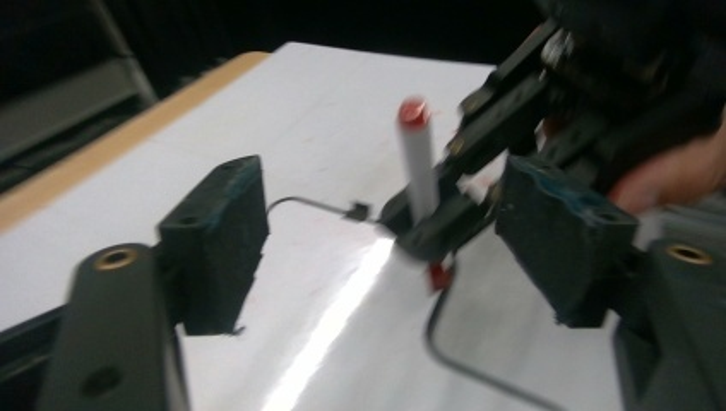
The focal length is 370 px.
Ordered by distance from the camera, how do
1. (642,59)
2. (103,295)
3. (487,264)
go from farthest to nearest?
1. (487,264)
2. (642,59)
3. (103,295)

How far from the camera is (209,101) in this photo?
47.4 cm

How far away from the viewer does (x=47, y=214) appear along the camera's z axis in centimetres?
34.3

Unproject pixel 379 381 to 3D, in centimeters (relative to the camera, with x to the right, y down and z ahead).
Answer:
(1.0, 9.8, 20.5)

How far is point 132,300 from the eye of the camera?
6.1 cm

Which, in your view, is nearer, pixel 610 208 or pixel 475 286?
pixel 610 208

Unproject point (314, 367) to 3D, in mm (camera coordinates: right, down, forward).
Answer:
(-27, 94, 214)

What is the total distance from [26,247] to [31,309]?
3.04 inches

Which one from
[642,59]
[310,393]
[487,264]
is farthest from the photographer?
[487,264]

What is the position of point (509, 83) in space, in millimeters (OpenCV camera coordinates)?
(66, -55, 165)

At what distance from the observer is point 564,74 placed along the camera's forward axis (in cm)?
14.9

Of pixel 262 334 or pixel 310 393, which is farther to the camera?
pixel 262 334

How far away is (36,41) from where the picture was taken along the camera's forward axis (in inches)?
51.17

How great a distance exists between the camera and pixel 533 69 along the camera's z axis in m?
0.163

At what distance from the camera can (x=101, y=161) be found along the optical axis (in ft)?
1.366

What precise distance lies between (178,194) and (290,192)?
0.108 metres

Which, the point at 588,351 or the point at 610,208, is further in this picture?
the point at 588,351

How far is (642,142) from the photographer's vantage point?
5.08 inches

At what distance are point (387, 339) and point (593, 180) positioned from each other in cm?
14.4

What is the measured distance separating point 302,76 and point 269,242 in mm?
292

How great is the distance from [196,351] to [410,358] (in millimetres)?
131

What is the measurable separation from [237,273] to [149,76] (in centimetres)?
182.0

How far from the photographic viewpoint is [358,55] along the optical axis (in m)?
0.528
